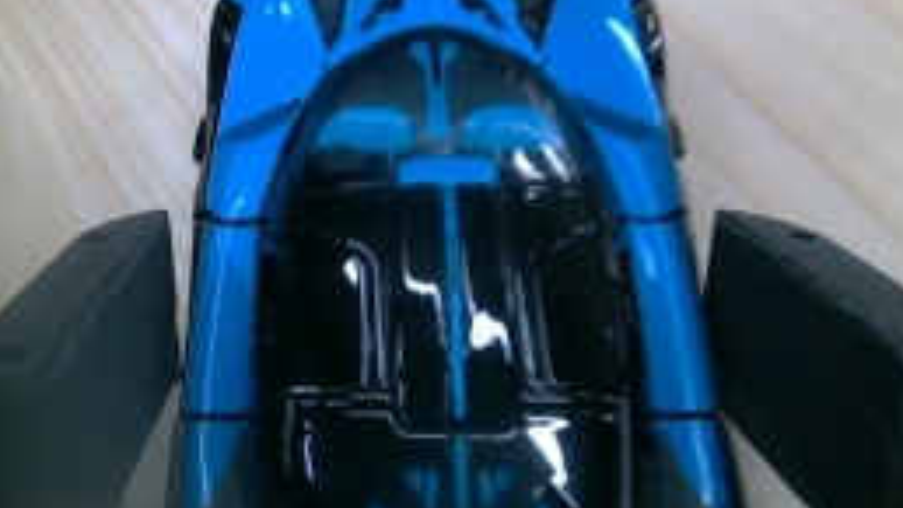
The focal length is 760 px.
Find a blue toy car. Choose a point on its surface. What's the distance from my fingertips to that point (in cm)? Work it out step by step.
Where the fingertips would meet: pixel (433, 254), depth: about 11.2 cm
Blue toy car: pixel (453, 467), depth: about 6.7 cm
Forward = object depth - fingertip depth = 6.7 - 11.2 = -4.5 cm
Right of the fingertips: about -0.2 cm
Down from the fingertips: about 1.6 cm
Straight-line distance = sqrt(forward^2 + right^2 + down^2) = sqrt((-4.5)^2 + (-0.2)^2 + 1.6^2) = 4.8 cm
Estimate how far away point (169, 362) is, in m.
0.09
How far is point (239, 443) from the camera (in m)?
0.07
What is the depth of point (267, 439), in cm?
7.1
